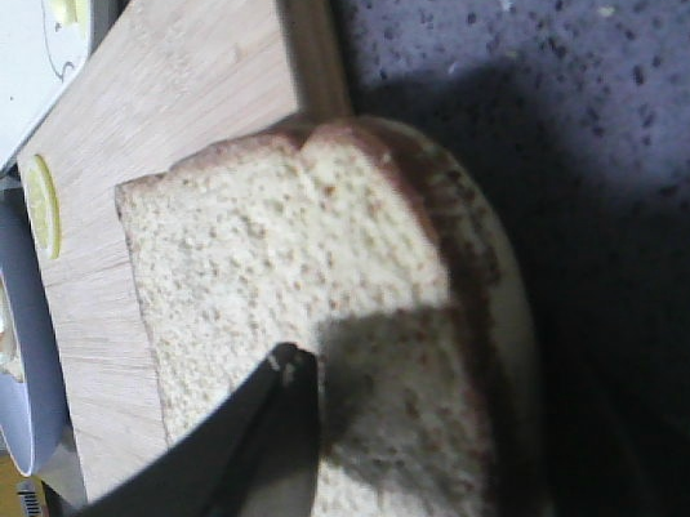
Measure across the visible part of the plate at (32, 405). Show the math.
Real size ~ 16.3 cm
Edges: (34, 250), (34, 472)
Size in the image = 472 - 250 = 222 px
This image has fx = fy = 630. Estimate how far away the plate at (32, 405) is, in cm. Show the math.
Depth = focal length * real size / size in the image = 630 * 16.3 / 222 = 46.3 cm
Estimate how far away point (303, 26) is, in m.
0.15
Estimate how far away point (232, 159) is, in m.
0.14
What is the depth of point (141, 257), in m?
0.20
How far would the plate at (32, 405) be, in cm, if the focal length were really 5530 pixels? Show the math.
Depth = focal length * real size / size in the image = 5530 * 16.3 / 222 = 406.0 cm
